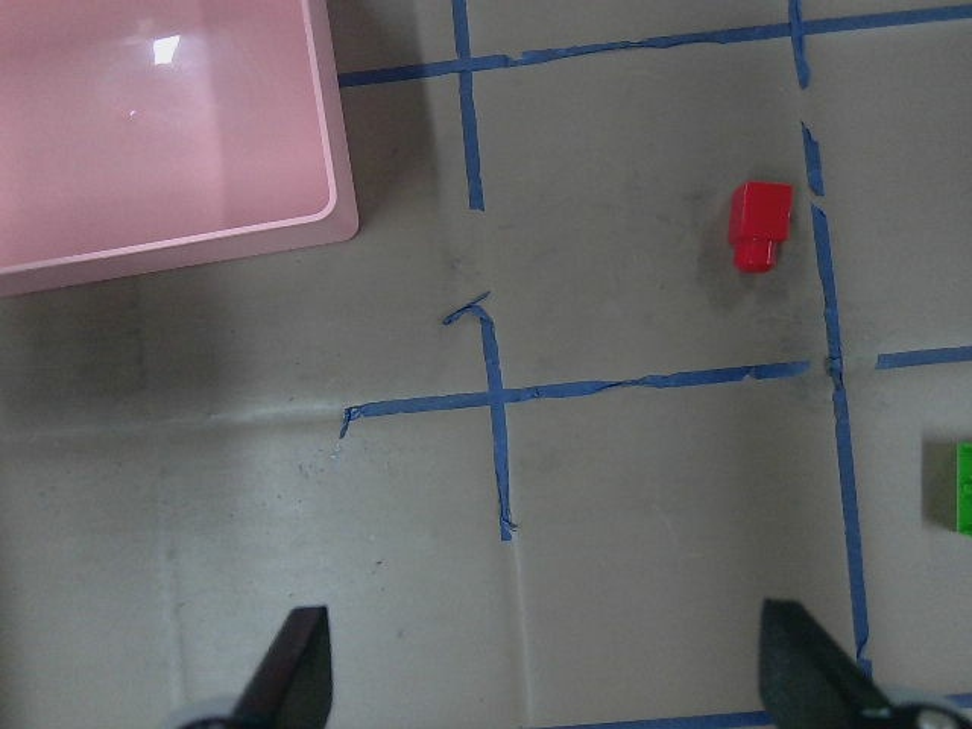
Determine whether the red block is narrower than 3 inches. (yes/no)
Yes.
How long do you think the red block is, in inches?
Approx. 2.3 inches.
